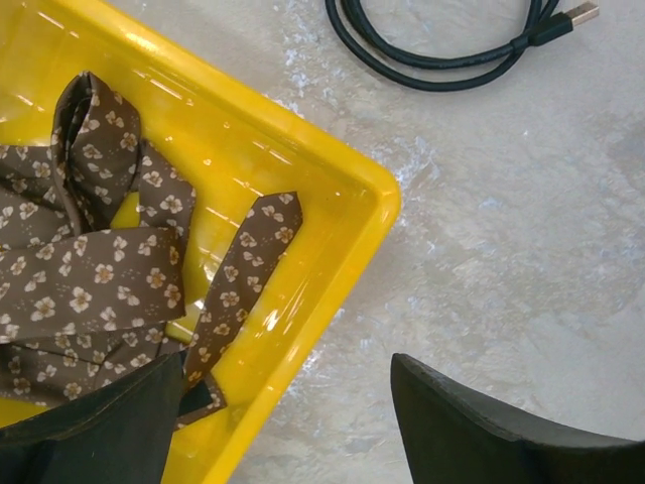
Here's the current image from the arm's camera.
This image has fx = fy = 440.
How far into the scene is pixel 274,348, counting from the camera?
28.0 cm
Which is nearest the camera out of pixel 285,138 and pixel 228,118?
pixel 285,138
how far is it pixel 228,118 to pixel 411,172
11.5 cm
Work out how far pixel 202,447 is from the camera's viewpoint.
30.0 cm
